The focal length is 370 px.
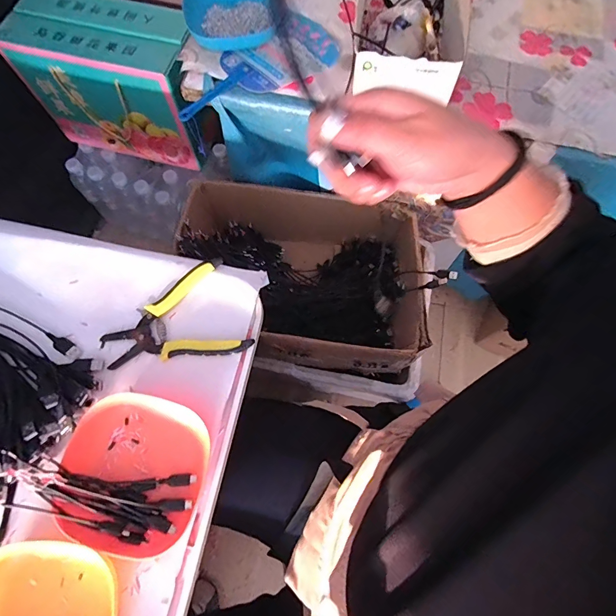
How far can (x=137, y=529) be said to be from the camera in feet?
1.17

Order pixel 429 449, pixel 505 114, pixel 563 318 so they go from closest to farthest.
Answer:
pixel 429 449 < pixel 563 318 < pixel 505 114

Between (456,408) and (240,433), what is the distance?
30.8 cm

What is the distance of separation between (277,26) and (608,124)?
1.592 feet

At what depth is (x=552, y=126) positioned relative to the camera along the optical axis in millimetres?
499

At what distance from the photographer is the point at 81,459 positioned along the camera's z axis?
37.4 centimetres

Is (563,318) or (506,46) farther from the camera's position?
(506,46)

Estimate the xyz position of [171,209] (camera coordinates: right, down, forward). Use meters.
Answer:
(-0.310, -0.223, 0.844)

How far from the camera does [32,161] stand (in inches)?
31.38

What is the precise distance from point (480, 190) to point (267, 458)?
39.1 centimetres

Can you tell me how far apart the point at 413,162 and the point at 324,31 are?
44.6cm

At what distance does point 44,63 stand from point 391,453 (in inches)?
33.17

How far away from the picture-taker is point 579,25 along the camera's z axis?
55.6 centimetres

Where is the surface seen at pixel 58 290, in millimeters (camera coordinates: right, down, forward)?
(-302, -22, 451)

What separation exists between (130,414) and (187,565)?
0.16m

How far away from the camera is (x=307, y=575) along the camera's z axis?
37.8 cm

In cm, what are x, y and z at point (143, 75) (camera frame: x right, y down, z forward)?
(-27.9, -39.3, 63.1)

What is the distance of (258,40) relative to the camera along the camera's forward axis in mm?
543

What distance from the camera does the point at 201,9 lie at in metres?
0.55

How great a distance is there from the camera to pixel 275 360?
0.71 m

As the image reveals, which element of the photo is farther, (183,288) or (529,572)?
(183,288)

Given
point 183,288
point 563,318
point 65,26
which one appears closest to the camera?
point 563,318

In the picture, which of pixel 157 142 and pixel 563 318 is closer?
pixel 563 318
